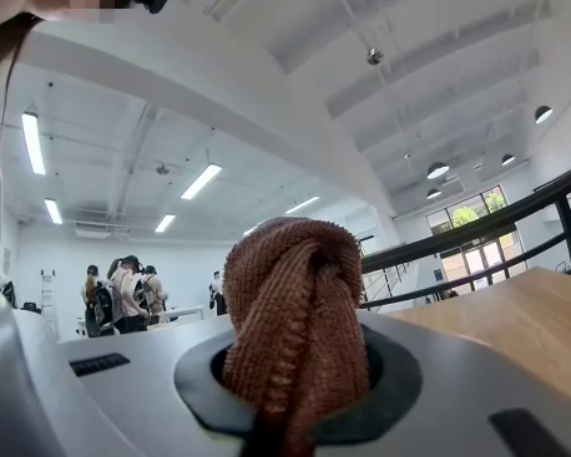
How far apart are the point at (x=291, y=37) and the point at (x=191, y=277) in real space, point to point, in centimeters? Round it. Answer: 727 centimeters
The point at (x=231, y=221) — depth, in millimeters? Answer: 7284 millimeters
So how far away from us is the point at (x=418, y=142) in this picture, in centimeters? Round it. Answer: 443 centimeters
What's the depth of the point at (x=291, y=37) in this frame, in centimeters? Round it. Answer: 180 centimeters
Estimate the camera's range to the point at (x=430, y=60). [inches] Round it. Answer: 78 inches
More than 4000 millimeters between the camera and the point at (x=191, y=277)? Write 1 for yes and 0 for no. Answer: 1
